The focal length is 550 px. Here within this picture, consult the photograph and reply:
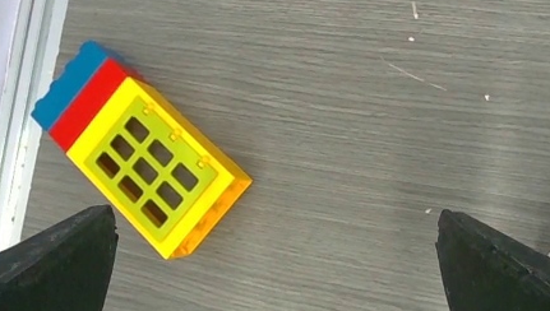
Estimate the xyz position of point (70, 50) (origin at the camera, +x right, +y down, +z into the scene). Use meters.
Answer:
(-0.146, -0.075, 0.395)

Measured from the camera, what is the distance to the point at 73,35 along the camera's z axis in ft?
1.297

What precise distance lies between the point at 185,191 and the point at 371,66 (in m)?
0.133

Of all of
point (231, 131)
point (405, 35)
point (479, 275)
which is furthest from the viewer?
point (231, 131)

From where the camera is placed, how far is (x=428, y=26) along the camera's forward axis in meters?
0.325

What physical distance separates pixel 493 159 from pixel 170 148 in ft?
0.607

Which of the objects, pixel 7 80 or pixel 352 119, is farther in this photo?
pixel 7 80

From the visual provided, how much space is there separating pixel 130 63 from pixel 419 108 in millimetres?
195

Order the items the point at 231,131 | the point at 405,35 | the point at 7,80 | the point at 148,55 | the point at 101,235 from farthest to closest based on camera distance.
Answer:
1. the point at 7,80
2. the point at 148,55
3. the point at 231,131
4. the point at 405,35
5. the point at 101,235

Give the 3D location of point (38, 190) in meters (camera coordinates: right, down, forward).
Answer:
(-0.166, 0.025, 0.388)

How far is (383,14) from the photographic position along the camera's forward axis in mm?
333

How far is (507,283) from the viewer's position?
10.2 centimetres

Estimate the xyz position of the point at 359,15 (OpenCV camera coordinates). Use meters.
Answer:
(0.052, -0.086, 0.337)

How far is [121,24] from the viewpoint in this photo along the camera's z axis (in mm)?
383

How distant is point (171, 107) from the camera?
352 millimetres

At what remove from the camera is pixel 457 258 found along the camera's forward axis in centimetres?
13.2

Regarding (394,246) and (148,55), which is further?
(148,55)

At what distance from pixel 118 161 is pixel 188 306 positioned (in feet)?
0.332

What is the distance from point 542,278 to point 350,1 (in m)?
0.273

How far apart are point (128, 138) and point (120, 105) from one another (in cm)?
2.2

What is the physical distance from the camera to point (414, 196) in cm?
31.7

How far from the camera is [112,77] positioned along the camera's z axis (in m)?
0.343

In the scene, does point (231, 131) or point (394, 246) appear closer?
point (394, 246)
